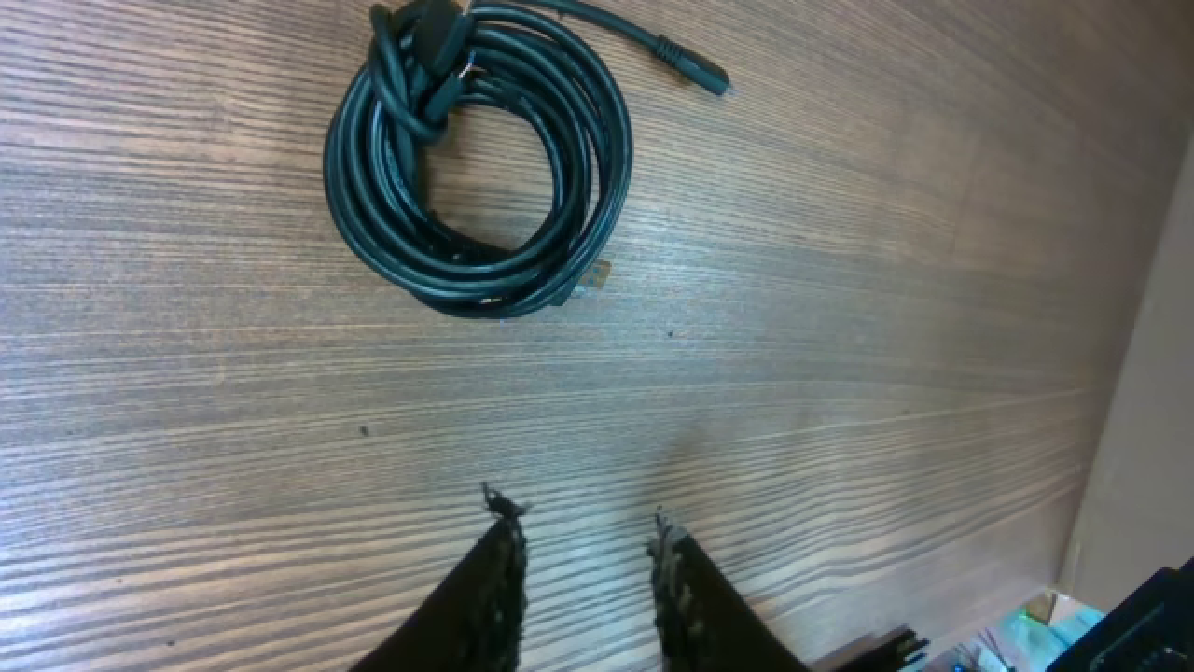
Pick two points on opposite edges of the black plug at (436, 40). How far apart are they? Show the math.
Real span ≈ 1.7 cm
Edge pixels: (415, 40), (467, 40)
Apparent span = 467 - 415 = 52 px
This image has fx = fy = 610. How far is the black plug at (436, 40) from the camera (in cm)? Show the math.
Distance from the camera = focal length × real span / apparent span = 610 × 1.7 / 52 = 19.9 cm
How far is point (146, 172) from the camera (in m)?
0.18
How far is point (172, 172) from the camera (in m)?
0.19
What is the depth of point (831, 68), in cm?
33.9
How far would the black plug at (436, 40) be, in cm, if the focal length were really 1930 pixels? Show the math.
Distance from the camera = focal length × real span / apparent span = 1930 × 1.7 / 52 = 63.1 cm
